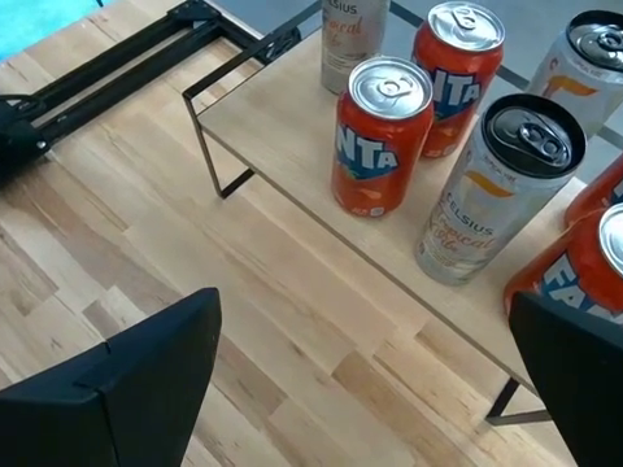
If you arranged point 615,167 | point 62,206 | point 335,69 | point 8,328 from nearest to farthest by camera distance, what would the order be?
1. point 615,167
2. point 335,69
3. point 8,328
4. point 62,206

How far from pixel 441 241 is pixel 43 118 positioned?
0.575 m

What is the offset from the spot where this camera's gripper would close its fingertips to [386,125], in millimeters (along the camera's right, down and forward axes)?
(30, -86, 152)

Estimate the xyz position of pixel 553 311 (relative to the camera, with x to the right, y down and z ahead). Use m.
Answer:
(0.052, 0.017, 0.087)

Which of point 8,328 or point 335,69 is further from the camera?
point 8,328

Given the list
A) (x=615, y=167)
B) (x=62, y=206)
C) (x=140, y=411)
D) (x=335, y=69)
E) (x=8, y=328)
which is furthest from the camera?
(x=62, y=206)

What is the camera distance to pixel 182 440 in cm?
8.7

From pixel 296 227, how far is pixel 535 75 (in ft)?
1.048

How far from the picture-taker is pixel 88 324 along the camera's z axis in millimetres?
470

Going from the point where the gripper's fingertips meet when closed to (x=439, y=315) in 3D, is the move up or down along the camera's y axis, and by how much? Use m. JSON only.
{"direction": "down", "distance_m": 0.048}

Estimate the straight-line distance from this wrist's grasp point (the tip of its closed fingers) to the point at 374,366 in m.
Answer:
0.367

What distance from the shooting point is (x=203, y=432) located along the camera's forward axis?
16.59 inches

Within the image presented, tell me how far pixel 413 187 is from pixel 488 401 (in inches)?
9.73

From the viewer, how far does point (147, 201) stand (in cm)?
54.1

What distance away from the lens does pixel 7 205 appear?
1.761 feet

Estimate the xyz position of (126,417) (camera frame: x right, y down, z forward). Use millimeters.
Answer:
(-29, 29, 67)

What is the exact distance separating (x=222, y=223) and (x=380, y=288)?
0.209m

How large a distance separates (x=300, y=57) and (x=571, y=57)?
0.923ft

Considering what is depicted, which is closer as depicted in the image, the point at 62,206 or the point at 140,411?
the point at 140,411

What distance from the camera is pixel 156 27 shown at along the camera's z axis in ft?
2.155

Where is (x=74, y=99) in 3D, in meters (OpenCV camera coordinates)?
(-0.336, -0.191, 0.612)

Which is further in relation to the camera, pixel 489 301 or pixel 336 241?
pixel 336 241

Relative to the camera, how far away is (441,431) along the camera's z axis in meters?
0.420

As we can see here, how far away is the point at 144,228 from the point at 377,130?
0.361 metres

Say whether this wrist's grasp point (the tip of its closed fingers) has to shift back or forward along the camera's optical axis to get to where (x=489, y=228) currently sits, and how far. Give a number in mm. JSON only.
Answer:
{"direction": "forward", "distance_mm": 137}

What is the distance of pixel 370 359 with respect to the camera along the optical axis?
45.3cm

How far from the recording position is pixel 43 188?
0.549 meters
